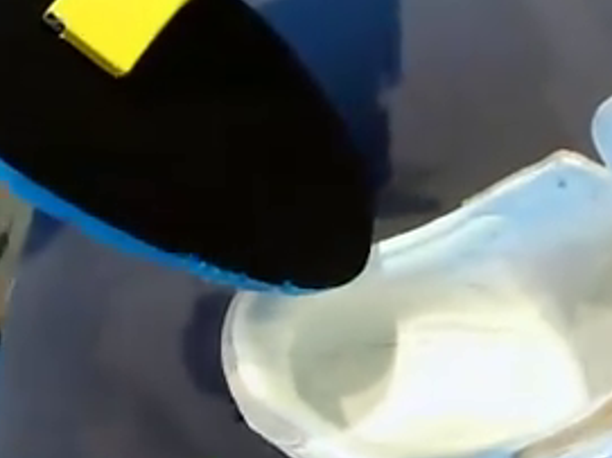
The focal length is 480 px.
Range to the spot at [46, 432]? about 0.270 m
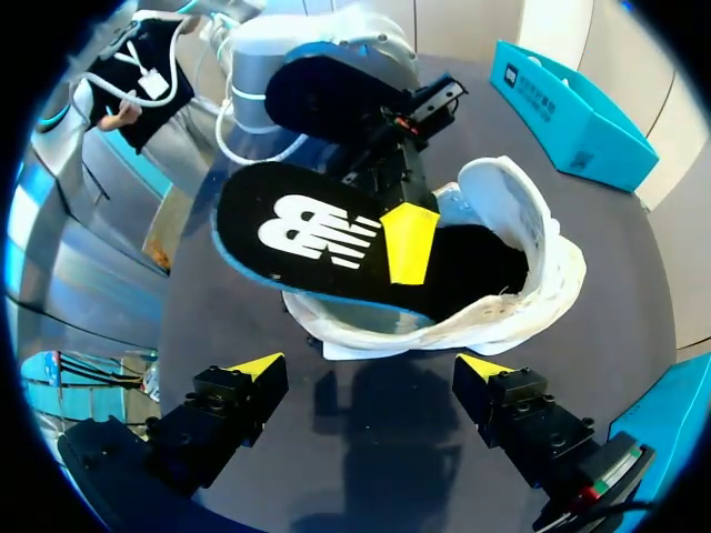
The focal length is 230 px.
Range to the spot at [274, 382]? about 0.093 m
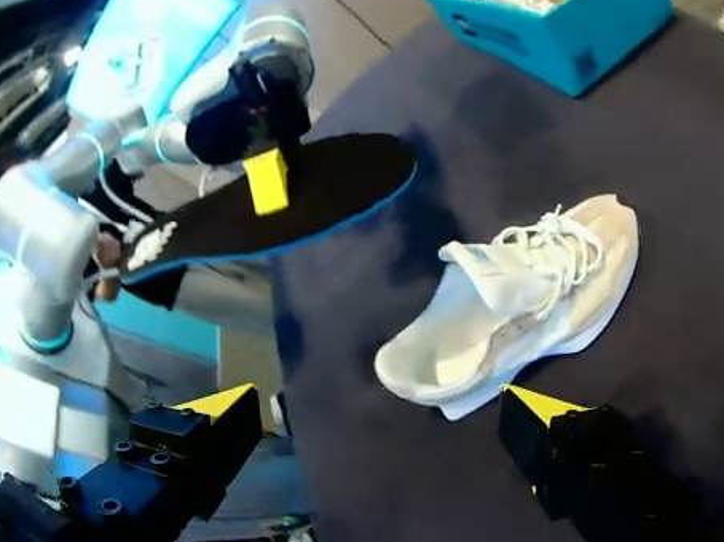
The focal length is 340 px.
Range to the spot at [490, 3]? about 0.334 m
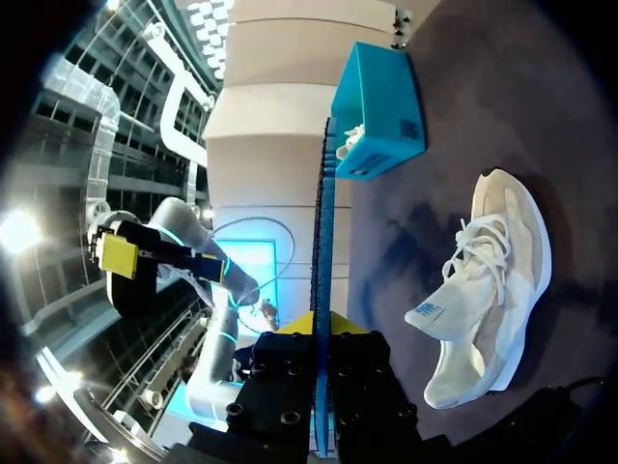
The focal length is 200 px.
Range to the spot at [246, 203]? about 1.865 m
